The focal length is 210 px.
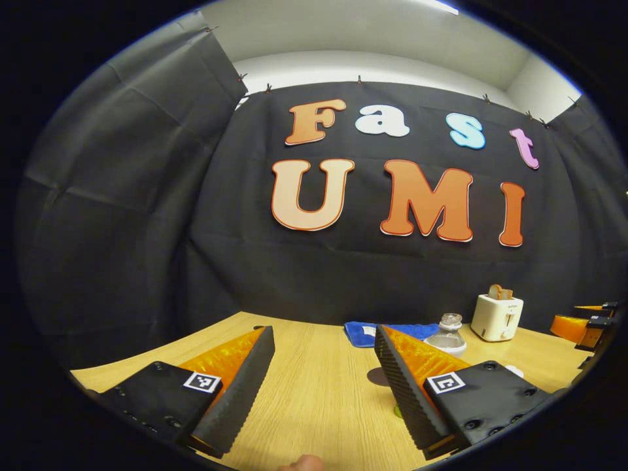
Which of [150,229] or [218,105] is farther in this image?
[218,105]

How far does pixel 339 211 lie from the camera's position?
686mm

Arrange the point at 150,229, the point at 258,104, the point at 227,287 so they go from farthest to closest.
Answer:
the point at 258,104, the point at 227,287, the point at 150,229

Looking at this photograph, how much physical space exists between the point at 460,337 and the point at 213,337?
0.538m

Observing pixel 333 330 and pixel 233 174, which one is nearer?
pixel 333 330

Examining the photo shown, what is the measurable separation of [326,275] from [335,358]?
1.018 ft

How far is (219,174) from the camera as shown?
76.9cm

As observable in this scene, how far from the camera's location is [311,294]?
0.672m

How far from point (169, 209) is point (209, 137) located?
0.421 meters

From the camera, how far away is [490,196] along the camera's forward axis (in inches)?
22.52

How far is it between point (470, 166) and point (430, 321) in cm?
70.2

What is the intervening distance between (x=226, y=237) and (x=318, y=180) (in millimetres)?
413

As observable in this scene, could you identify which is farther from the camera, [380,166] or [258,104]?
[258,104]

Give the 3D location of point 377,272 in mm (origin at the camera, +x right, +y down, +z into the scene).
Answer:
(202, 135, 640)

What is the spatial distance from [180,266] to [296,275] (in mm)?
456

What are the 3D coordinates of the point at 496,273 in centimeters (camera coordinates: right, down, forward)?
(69.7, 16.2, 56.0)

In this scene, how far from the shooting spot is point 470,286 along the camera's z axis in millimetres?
590

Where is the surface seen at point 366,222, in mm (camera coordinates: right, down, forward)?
(170, -47, 661)

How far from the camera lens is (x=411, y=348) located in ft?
0.333

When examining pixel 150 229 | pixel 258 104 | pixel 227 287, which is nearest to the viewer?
pixel 150 229

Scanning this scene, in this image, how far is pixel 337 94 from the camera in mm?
819

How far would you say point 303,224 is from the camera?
69.9cm

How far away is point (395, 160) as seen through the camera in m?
0.679
